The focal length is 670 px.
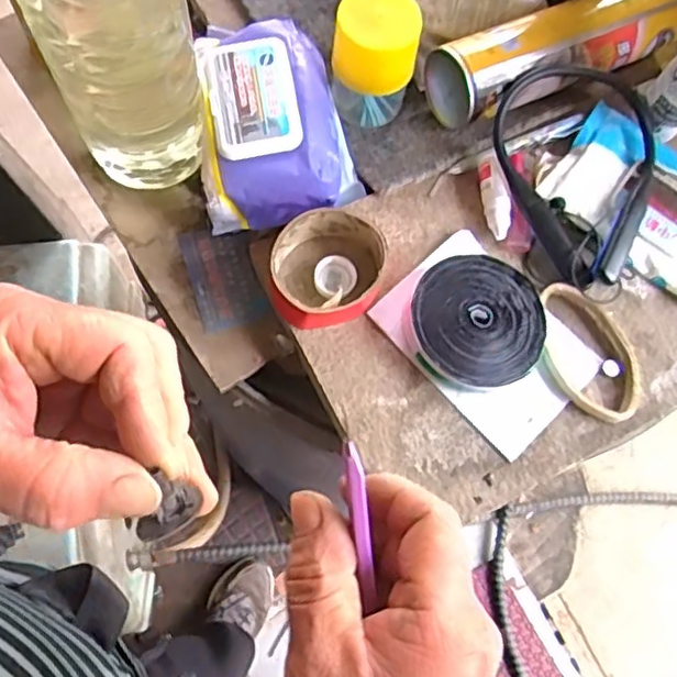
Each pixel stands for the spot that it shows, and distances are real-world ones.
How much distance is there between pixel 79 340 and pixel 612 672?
1467 mm

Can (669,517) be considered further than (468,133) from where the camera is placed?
Yes

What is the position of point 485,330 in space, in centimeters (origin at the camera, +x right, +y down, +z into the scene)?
(10.4, -0.6, 47.3)

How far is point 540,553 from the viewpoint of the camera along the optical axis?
1.411m

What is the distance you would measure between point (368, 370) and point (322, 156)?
0.159 metres

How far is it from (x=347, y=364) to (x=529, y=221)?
181 mm

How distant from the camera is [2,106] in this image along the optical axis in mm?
1506

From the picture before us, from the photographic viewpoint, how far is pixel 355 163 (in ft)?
1.785

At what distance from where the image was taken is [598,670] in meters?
1.357

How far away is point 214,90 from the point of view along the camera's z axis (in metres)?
0.494

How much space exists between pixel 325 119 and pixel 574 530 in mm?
1187

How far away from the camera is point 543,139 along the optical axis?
545 mm

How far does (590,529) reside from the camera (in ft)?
4.624

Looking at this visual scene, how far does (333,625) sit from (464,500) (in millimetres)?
247

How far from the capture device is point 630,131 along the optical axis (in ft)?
1.786

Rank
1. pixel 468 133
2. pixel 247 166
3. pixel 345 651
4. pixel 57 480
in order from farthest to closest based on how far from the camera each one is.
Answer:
pixel 468 133 > pixel 247 166 > pixel 345 651 > pixel 57 480

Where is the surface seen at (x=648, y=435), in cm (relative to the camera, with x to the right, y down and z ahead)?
(68.3, 21.4, 147.3)

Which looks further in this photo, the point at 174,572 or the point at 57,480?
the point at 174,572

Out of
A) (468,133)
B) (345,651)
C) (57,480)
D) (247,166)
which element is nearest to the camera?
(57,480)

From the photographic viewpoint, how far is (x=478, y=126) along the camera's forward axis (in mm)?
548

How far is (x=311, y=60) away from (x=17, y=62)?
25.4cm

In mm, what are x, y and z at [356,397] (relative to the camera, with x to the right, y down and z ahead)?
(13, 42, 478)
